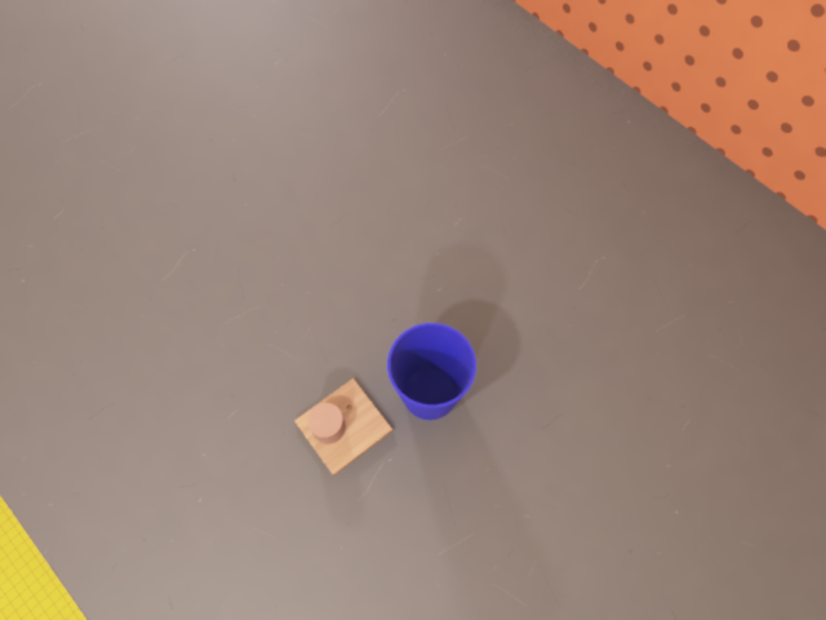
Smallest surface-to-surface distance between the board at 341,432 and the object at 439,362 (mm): 28mm
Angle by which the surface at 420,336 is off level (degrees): 82°
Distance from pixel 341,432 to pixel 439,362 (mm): 136mm
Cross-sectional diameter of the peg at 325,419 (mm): 38mm
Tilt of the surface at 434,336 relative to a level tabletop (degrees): 82°
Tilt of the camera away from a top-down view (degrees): 23°
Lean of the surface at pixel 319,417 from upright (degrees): 90°
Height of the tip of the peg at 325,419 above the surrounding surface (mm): 35mm
